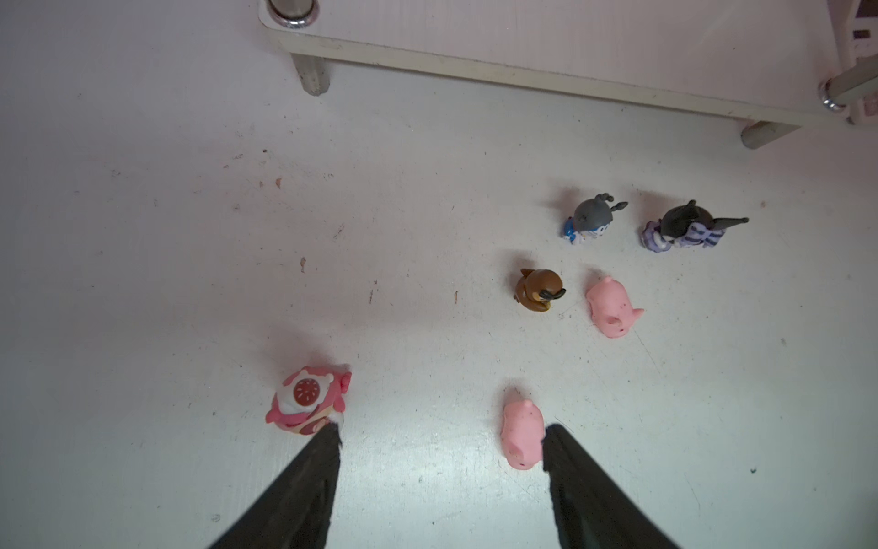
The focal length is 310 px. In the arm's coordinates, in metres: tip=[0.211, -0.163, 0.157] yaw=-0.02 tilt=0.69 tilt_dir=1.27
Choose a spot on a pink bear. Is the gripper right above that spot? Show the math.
Pink bear: pixel (307, 399)
Spot straight below the gripper: (397, 377)
Error right in the picture ≈ -0.054 m
Error up in the picture ≈ -0.001 m
Picture right, in the arm's axes = (cos(yaw), sin(yaw)) = (cos(-0.02), sin(-0.02)) = (1.000, -0.020)
Picture up, in the arm's axes = (-sin(yaw), cos(yaw)) = (0.020, 1.000)
Move = error right × picture right + error up × picture up = -0.054 × (1.000, -0.020) + (-0.001) × (0.020, 1.000) = (-0.054, 0.000) m
Goal = tip + move = (0.211, -0.163) + (-0.054, 0.000) = (0.157, -0.163) m
Distance to move = √((-0.054)² + 0.000²) = 0.054 m
Lined up (within 0.02 m)? 0.054 ≥ 0.02, so no
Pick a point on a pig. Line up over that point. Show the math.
Pig: pixel (521, 440)
Spot straight below the gripper: (397, 377)
Error right in the picture ≈ 0.087 m
Error up in the picture ≈ -0.040 m
Picture right, in the arm's axes = (cos(yaw), sin(yaw)) = (cos(-0.02), sin(-0.02)) = (1.000, -0.020)
Picture up, in the arm's axes = (-sin(yaw), cos(yaw)) = (0.020, 1.000)
Move = error right × picture right + error up × picture up = 0.087 × (1.000, -0.020) + (-0.040) × (0.020, 1.000) = (0.086, -0.042) m
Goal = tip + move = (0.211, -0.163) + (0.086, -0.042) = (0.297, -0.205) m
Distance to move = √(0.086² + (-0.042)²) = 0.096 m
Lined up to begin with (within 0.02 m)? 0.096 ≥ 0.02, so no
